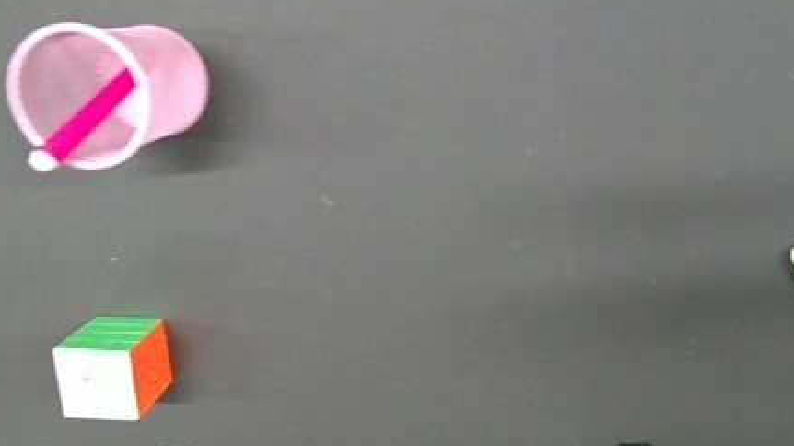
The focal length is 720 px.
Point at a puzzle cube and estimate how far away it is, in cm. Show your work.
Location: (113, 369)
Edges: (113, 317), (113, 419)
Apparent size = 419 - 317 = 102 px
Physical size ≈ 8.1 cm
Depth = focal length * physical size / apparent size = 720 * 8.1 / 102 = 57.2 cm
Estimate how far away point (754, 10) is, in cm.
48.4
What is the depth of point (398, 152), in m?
0.53
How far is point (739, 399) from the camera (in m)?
0.57
